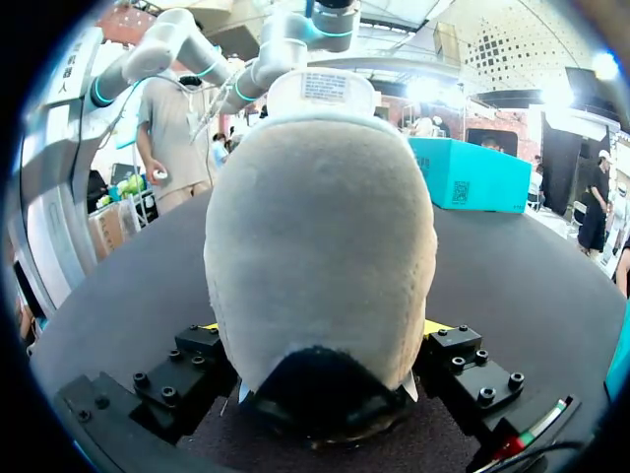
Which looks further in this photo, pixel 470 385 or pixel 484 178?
pixel 484 178

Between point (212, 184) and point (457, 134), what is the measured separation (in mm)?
5637

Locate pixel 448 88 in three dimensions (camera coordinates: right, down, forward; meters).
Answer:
(3.109, -4.030, 3.612)

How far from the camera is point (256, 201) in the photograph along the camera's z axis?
0.152 feet

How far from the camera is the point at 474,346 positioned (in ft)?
0.199

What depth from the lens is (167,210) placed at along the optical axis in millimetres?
759

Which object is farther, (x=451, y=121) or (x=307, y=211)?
(x=451, y=121)

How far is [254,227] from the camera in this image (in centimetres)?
4.7

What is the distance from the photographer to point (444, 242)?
0.241 meters

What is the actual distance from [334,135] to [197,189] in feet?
3.415

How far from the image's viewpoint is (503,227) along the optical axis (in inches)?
11.34

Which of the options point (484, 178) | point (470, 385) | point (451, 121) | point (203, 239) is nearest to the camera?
point (470, 385)

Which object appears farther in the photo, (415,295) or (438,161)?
(438,161)

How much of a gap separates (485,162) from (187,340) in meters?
0.496

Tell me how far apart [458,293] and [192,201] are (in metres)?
0.611

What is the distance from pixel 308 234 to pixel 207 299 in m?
0.160

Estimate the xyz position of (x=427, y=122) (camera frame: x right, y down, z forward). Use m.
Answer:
(1.366, -1.664, 2.298)

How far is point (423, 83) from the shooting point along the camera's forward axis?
12.328 ft

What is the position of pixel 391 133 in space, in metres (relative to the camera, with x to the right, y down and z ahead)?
(0.016, -0.029, 0.048)

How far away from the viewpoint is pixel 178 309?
140mm

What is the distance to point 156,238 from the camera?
0.890 ft

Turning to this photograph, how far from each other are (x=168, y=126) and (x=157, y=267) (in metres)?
0.879

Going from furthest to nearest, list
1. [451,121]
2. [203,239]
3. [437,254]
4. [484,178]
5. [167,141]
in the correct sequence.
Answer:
[451,121] → [167,141] → [484,178] → [203,239] → [437,254]
